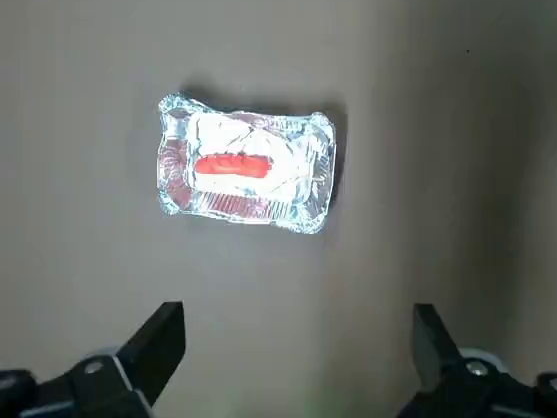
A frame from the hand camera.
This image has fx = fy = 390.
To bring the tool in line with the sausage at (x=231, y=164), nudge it left.
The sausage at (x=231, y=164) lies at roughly 0.52 m from the camera.
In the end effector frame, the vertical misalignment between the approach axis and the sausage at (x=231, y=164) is 0.03 m up.
